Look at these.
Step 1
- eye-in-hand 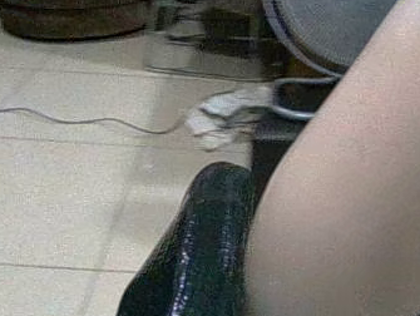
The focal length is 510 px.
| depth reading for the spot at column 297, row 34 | 101.4cm |
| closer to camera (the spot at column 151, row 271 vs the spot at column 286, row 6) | the spot at column 151, row 271 |
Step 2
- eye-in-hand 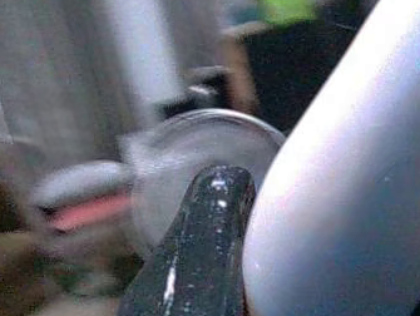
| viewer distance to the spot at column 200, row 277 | 5.9cm |
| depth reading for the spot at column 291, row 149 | 6.3cm |
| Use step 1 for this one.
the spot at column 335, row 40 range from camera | 100.5cm |
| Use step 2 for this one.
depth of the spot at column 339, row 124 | 5.8cm |
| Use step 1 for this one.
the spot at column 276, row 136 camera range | 101.4cm |
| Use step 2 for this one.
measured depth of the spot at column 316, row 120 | 6.1cm |
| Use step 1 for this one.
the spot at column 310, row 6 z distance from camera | 99.3cm |
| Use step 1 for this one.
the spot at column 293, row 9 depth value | 100.1cm |
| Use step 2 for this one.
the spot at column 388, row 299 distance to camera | 5.9cm |
